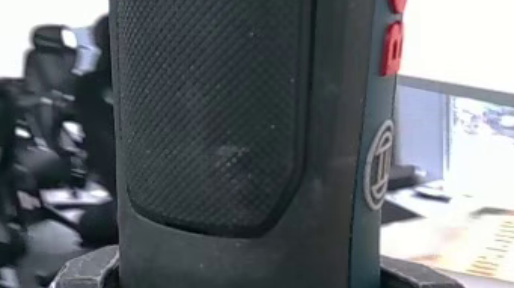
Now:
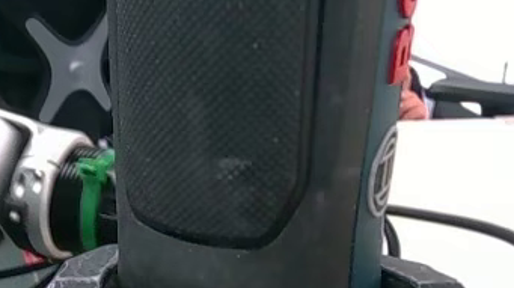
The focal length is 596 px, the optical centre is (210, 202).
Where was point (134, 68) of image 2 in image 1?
on the gripper
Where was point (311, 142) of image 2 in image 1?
on the gripper
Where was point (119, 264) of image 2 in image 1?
on the gripper
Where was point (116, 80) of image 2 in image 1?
on the gripper
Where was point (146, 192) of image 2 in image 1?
on the gripper
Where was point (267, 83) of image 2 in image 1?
on the gripper
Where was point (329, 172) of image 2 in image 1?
on the gripper
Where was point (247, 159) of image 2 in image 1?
moved
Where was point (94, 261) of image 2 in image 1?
on the gripper
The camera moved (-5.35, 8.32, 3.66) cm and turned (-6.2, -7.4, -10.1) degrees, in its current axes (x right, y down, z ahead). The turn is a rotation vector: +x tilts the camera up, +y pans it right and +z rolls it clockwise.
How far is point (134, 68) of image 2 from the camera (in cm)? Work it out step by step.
Match in image 1: it moves with the camera, so can't triangulate
Estimated depth ~ 6.7 cm
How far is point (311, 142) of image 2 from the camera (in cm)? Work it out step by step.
Match in image 1: it moves with the camera, so can't triangulate
Estimated depth ~ 6.3 cm
